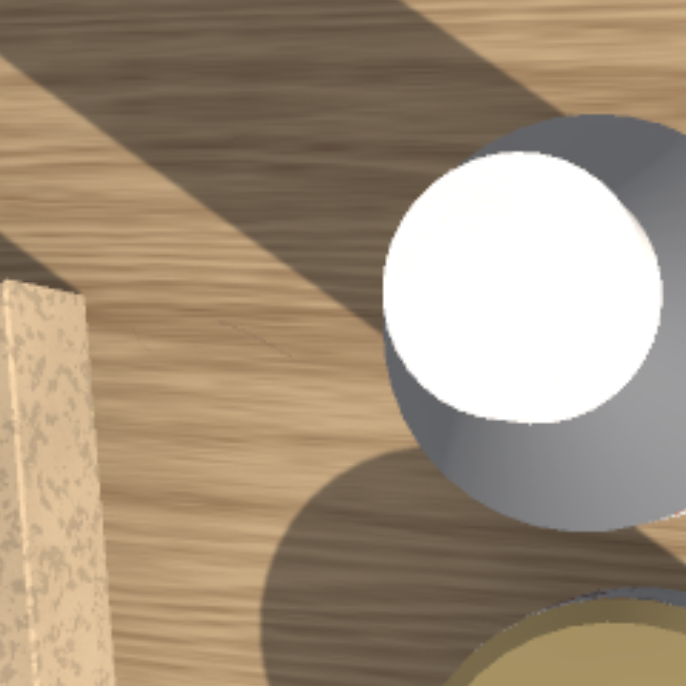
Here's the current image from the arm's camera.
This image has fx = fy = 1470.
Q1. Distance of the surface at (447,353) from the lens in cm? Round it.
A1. 17

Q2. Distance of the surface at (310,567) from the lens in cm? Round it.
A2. 32

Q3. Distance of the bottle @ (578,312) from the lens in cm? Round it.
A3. 16

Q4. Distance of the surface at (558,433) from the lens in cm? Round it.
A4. 18

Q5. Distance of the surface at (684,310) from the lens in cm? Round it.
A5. 18

